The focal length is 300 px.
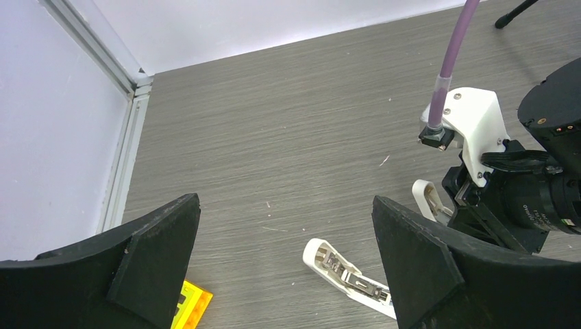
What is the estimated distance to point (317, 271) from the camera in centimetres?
29.3

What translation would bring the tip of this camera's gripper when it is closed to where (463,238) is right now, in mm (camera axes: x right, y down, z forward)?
(56, 4, -60)

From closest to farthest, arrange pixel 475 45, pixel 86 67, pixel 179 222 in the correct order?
pixel 179 222 → pixel 475 45 → pixel 86 67

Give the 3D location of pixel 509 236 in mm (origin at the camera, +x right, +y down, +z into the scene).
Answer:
(184, 60, 246)

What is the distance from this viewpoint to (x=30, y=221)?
0.417 m

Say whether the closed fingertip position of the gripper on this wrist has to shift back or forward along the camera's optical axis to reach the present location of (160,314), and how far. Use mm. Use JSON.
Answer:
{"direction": "back", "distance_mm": 44}

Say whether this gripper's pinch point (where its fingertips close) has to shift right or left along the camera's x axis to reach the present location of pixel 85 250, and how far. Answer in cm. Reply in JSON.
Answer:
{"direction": "left", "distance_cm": 5.1}

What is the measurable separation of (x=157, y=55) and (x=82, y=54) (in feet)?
0.452

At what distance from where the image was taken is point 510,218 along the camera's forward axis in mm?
243

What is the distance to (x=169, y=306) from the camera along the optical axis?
113 millimetres

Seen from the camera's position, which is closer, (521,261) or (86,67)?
(521,261)

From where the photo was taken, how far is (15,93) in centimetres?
42.6

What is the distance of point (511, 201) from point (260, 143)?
0.360 meters

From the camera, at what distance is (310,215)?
422 mm

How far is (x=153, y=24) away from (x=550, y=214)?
2.226ft

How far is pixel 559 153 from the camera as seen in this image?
7.00 inches

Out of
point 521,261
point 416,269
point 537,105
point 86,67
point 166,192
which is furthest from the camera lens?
point 86,67

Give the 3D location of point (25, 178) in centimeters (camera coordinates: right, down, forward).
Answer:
(-38.0, 1.9, 42.0)

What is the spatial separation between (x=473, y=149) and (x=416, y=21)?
18.47 inches

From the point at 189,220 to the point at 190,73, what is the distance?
578mm

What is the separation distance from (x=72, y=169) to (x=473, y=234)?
23.64 inches

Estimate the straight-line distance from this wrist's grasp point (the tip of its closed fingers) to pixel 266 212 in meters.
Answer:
0.293

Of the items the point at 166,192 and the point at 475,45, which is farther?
the point at 475,45

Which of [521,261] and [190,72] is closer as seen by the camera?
[521,261]

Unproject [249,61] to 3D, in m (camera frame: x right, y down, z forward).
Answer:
(-0.088, -0.220, 0.625)

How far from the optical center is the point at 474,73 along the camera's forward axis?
0.501m

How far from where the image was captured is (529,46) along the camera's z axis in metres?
0.509
